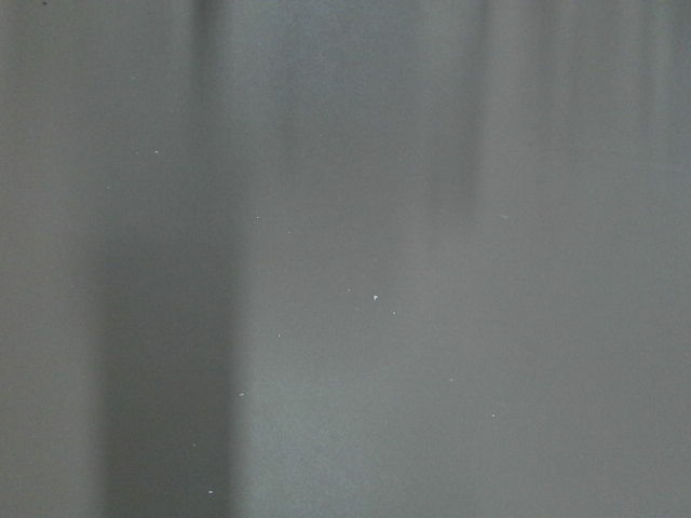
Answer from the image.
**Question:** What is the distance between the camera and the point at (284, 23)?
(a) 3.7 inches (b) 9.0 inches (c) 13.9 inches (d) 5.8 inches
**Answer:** c

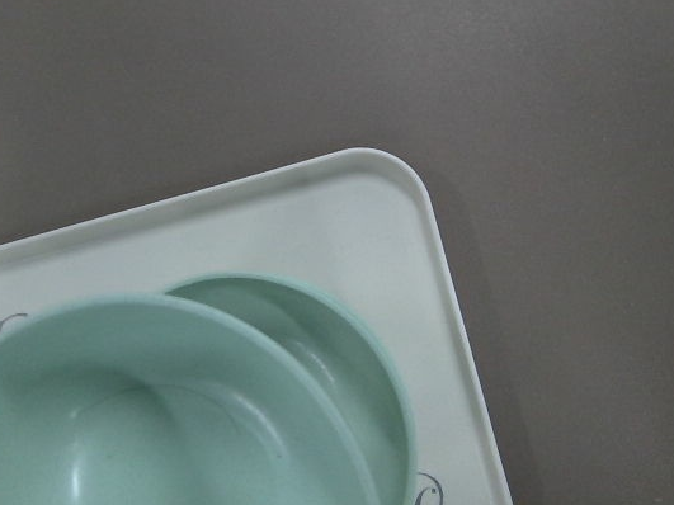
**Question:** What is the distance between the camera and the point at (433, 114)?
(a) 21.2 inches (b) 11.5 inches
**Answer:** b

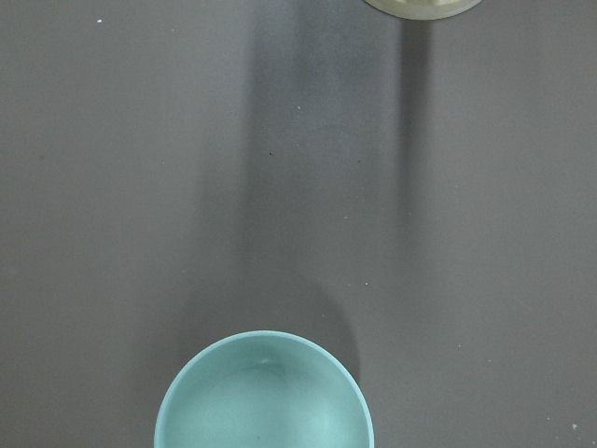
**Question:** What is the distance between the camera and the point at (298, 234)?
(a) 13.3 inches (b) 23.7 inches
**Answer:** a

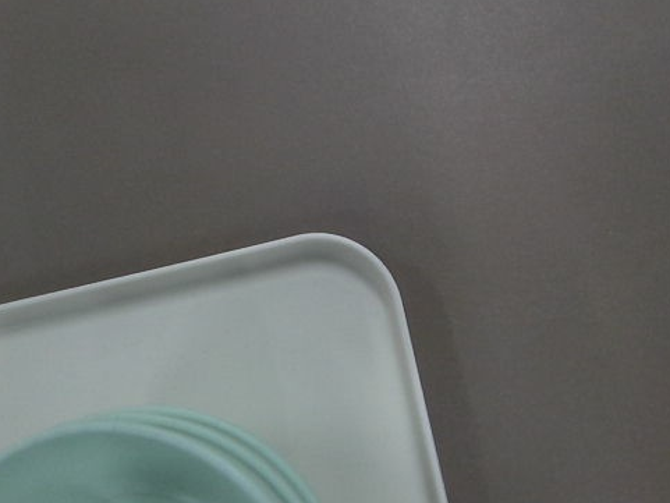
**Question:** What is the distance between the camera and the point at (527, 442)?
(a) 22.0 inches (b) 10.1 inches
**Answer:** b

